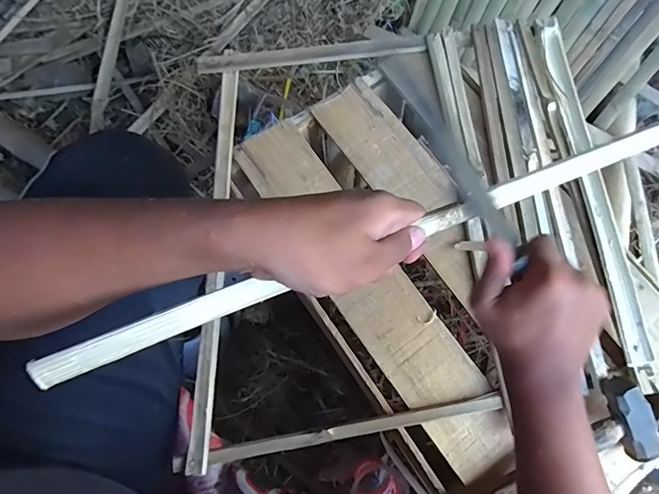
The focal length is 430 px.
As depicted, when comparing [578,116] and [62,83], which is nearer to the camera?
[578,116]

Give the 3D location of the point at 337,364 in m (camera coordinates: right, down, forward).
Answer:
(0.016, 0.215, 0.797)

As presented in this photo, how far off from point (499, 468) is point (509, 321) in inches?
8.44

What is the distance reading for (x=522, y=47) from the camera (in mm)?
600

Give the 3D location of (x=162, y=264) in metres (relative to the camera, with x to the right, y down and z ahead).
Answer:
(-0.104, 0.011, 0.285)

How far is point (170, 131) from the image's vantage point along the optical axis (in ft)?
3.036

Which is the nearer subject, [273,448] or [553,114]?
[273,448]

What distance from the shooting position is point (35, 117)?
1.000 metres

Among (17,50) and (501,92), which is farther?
(17,50)

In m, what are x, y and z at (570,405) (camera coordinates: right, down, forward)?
(0.181, 0.119, 0.311)

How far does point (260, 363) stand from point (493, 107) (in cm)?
57.4

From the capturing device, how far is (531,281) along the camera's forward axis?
0.310 metres

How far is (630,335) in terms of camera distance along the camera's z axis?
0.456 metres

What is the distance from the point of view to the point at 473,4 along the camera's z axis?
0.847m

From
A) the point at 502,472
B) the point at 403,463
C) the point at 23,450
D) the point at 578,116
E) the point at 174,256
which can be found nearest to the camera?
the point at 174,256

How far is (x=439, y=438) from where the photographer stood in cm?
46.6

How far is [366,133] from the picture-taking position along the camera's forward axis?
0.577 meters

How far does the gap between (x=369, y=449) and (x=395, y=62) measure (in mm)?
646

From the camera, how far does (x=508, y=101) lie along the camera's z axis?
57.7 cm

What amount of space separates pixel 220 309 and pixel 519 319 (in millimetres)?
217

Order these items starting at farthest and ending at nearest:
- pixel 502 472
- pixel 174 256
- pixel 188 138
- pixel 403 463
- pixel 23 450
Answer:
pixel 188 138
pixel 403 463
pixel 502 472
pixel 23 450
pixel 174 256

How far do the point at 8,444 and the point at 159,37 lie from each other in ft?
2.941

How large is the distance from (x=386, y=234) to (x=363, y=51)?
0.431 meters
